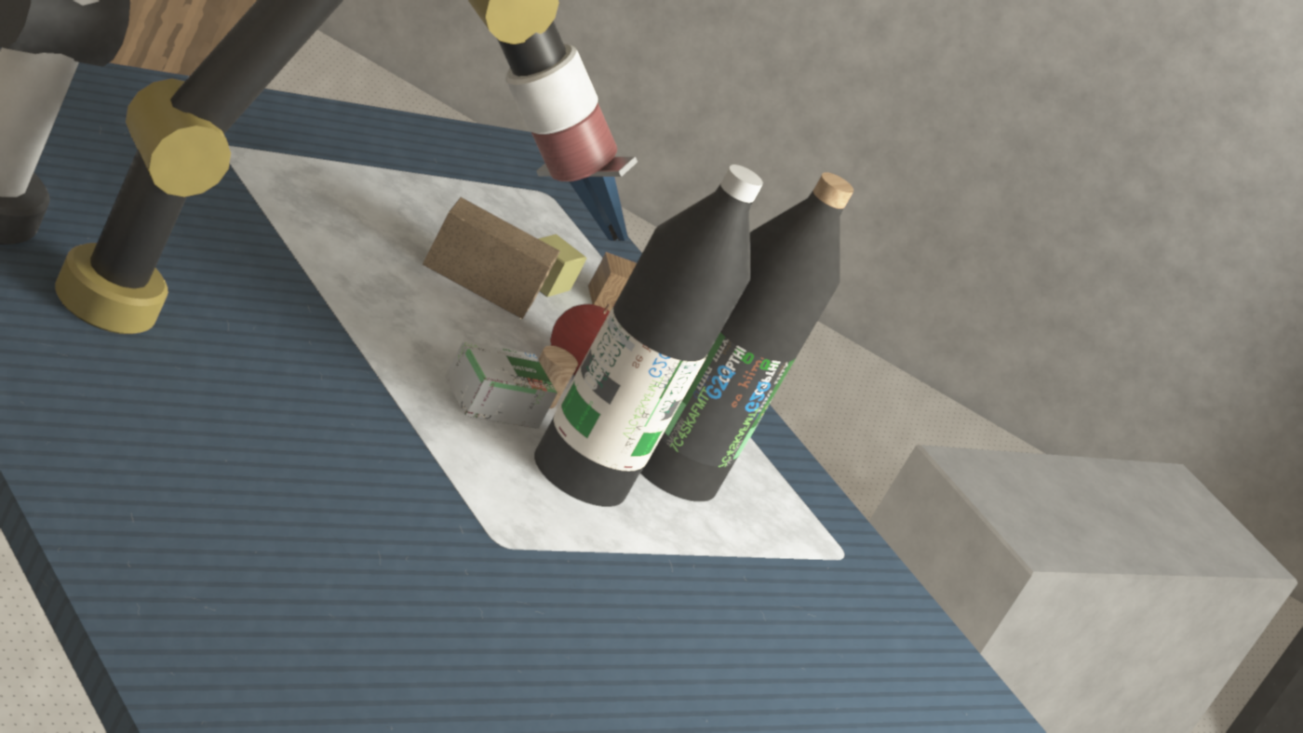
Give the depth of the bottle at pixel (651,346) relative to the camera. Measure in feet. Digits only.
7.0

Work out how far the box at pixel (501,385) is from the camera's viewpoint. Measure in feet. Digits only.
7.3

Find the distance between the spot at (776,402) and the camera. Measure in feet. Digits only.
15.5

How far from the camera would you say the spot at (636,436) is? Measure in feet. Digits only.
7.2

